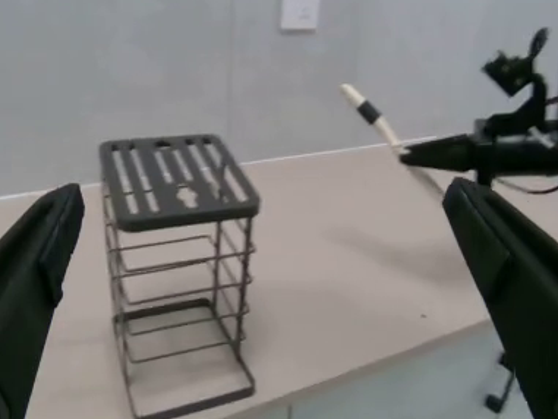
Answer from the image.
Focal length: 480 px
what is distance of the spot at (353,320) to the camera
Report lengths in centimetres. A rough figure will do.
~57 centimetres
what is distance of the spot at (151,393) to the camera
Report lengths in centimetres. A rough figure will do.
~43 centimetres
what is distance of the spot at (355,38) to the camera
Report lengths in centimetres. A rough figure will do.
~104 centimetres
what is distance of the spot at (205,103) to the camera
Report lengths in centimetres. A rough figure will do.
~95 centimetres
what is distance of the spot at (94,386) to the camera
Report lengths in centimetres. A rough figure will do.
~44 centimetres
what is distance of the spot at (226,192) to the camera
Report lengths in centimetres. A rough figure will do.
~39 centimetres
